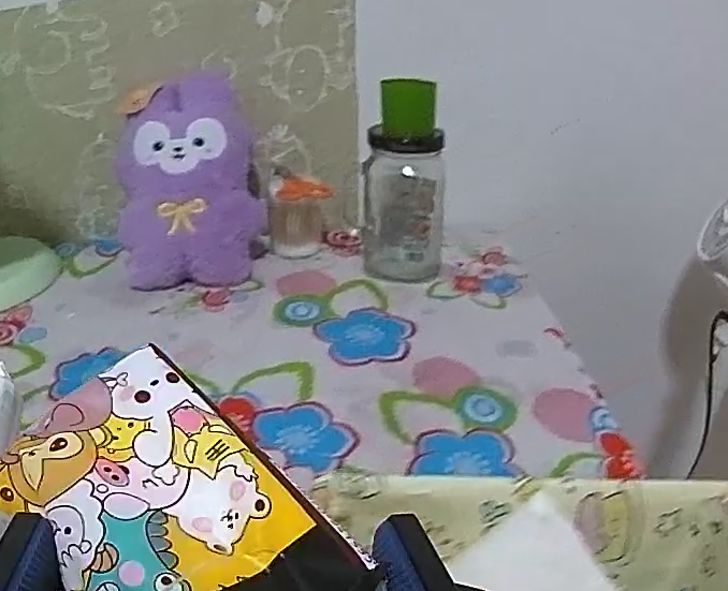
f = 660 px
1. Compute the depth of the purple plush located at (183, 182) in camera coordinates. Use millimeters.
about 591 mm
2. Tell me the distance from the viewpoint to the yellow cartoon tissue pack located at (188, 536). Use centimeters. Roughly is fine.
about 10 cm
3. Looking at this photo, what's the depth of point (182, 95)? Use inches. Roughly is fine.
about 25 in
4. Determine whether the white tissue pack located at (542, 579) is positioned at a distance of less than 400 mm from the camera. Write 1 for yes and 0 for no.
1
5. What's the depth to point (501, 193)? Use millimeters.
about 753 mm
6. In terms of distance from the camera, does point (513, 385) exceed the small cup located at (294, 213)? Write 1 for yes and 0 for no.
0
